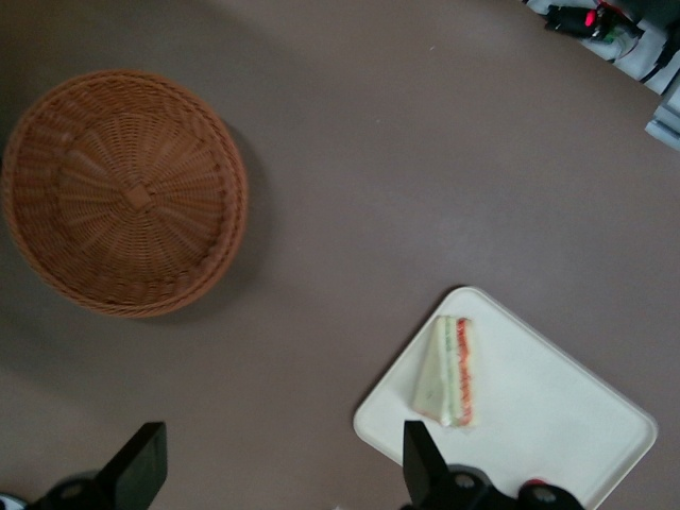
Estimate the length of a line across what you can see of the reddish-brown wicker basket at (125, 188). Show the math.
True size ≈ 28.8 cm
Opposite edges: (124, 70), (124, 316)
Size in pixels = 316 - 70 = 246 px
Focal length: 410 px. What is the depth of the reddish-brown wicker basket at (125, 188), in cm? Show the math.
Distance = focal length * true size / size in pixels = 410 * 28.8 / 246 = 48.0 cm
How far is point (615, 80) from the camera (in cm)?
52.3
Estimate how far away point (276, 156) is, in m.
0.531
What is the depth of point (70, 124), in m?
0.504
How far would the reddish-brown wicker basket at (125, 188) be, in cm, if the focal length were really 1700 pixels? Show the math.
Distance = focal length * true size / size in pixels = 1700 * 28.8 / 246 = 199.0 cm
